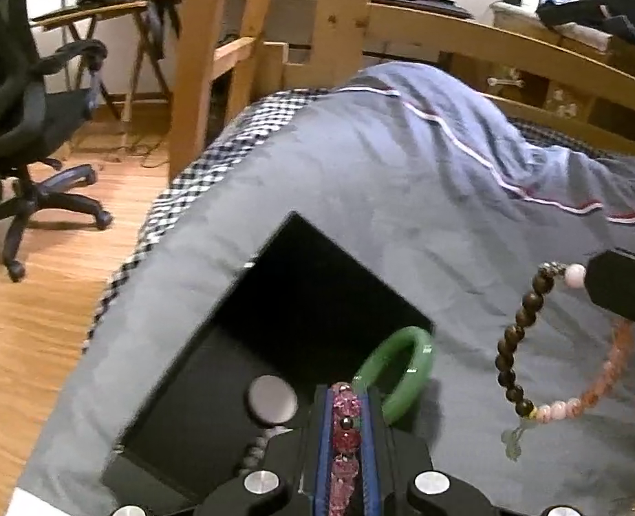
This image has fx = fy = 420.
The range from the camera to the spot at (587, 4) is 0.76 metres.
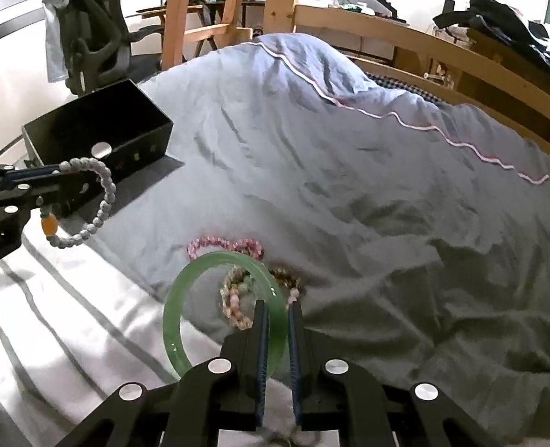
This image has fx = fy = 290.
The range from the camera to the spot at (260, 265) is 0.14 metres.
